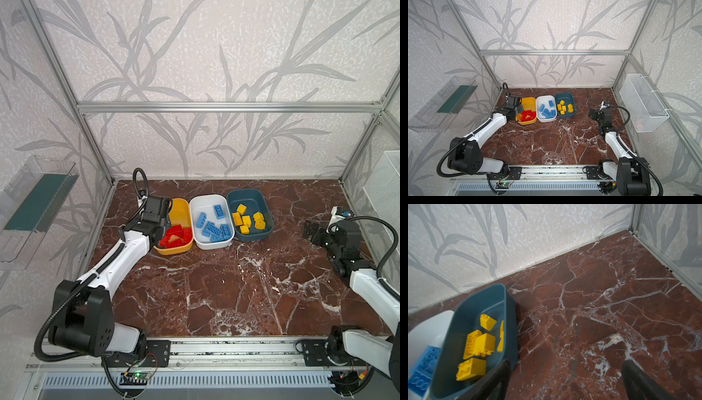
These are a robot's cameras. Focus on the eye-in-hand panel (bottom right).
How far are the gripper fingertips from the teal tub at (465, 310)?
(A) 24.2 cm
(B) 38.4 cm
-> B
